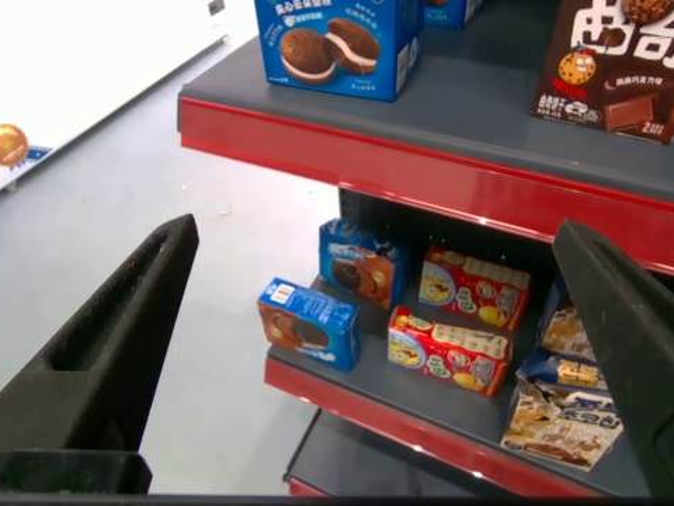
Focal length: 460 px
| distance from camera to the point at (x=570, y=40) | 279 mm |
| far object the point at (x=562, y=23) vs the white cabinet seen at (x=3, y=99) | the white cabinet seen at (x=3, y=99) |
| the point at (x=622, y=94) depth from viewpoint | 283 mm |
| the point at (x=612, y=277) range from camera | 102 mm |
